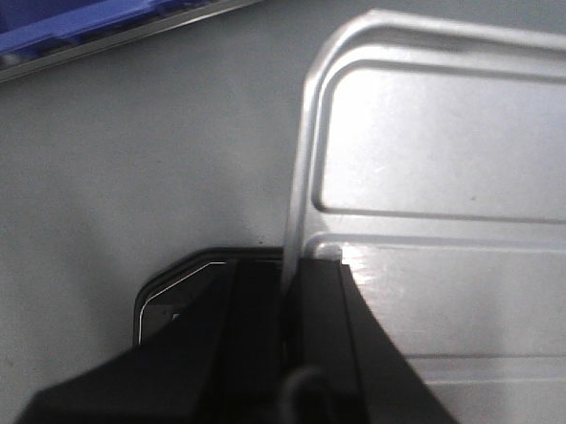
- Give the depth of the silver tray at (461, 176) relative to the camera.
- about 5.8 in
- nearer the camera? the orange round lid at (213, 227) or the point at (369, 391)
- not in view
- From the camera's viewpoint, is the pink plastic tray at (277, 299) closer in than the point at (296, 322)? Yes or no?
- can't see any pink plastic tray
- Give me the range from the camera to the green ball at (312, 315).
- can't see any green ball
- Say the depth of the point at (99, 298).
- about 40.5 in
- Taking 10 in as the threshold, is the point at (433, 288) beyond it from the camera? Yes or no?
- no
